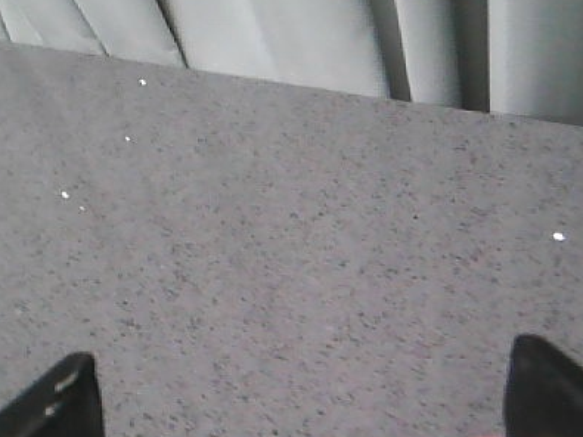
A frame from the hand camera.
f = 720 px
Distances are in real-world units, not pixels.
<question>Measure the point at <406, 207> to the point at <92, 269>, straight line.</question>
<answer>about 20.8 cm</answer>
<question>What's the camera's distance to the point at <98, 235>?</question>
<answer>about 50.3 cm</answer>
<question>Measure the straight-line distance from the point at <328, 402> to the point at <266, 434>.</question>
<answer>about 3.5 cm</answer>
